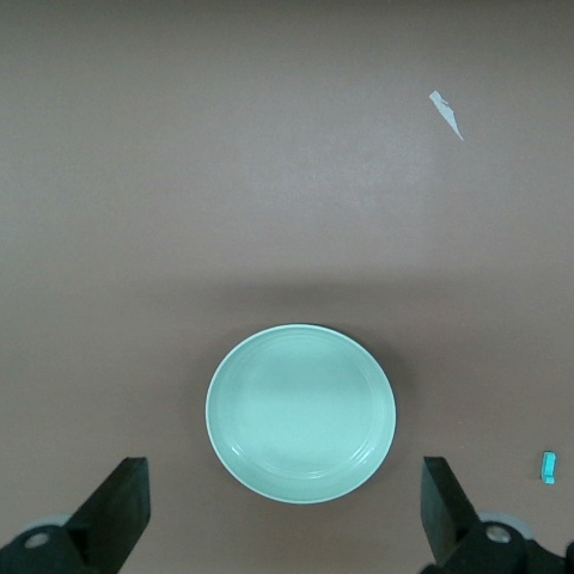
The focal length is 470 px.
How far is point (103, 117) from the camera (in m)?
0.47
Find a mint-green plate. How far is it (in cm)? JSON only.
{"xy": [300, 403], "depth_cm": 49.9}
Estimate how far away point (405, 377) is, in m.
0.49
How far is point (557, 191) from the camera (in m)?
0.46
